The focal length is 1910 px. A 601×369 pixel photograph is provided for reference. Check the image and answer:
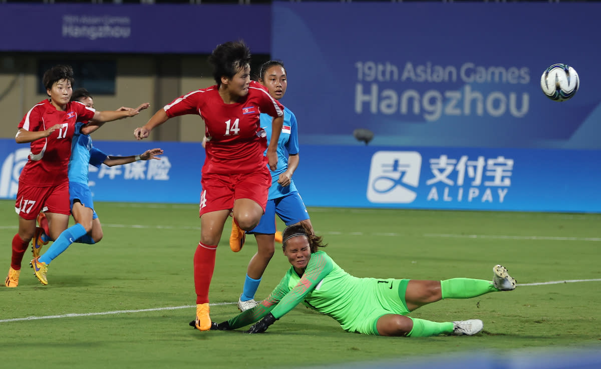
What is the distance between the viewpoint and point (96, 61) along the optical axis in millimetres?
78625

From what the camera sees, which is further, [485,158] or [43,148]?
[485,158]

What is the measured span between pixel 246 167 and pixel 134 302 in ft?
10.2

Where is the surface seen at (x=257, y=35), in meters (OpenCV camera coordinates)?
(-1.54, -5.35, 68.87)

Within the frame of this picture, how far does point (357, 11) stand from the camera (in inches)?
2564

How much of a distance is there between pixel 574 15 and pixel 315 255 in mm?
47848

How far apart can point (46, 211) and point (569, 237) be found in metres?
14.9

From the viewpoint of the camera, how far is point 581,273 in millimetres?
24328

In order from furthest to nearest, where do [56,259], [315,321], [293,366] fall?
[56,259], [315,321], [293,366]

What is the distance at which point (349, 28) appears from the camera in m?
65.1

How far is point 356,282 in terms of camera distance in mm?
15562

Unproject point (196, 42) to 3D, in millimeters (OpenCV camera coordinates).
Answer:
(-3869, -5270, 70937)

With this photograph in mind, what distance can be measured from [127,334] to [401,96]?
166 feet

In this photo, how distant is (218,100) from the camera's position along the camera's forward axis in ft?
51.0

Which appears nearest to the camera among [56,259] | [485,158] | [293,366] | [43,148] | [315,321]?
[293,366]

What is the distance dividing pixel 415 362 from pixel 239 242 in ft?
19.3

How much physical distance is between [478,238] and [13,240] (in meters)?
13.5

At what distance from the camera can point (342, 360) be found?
13.0m

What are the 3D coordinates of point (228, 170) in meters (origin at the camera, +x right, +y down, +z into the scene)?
(-0.60, -0.12, 15.91)

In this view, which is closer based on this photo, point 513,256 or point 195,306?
point 195,306

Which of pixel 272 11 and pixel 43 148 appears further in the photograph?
pixel 272 11

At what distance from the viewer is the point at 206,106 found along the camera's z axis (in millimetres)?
15539

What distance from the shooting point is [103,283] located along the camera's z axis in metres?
21.4
